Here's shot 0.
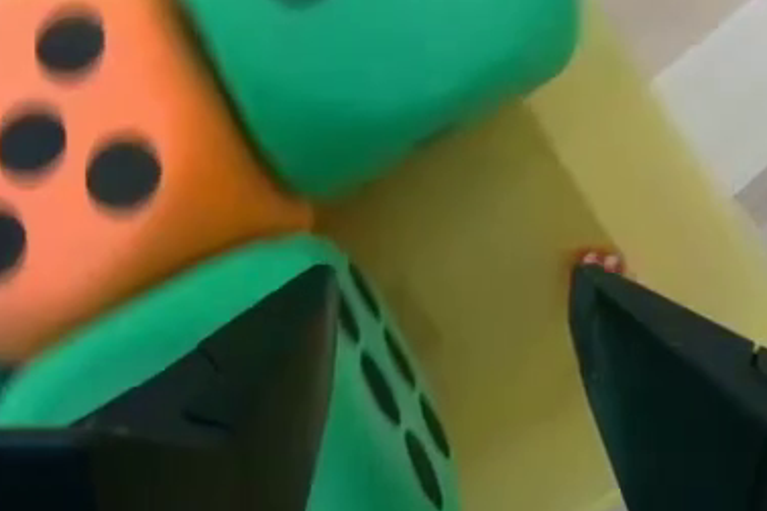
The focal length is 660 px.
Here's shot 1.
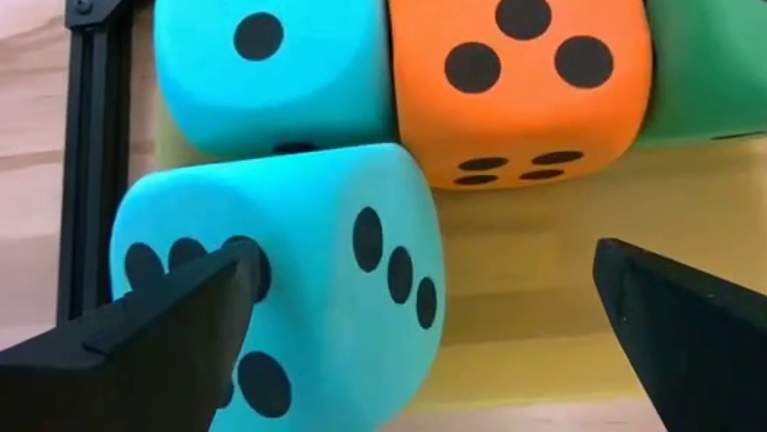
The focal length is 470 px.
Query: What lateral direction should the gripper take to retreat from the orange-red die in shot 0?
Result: right
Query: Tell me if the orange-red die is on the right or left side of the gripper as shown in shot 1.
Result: right
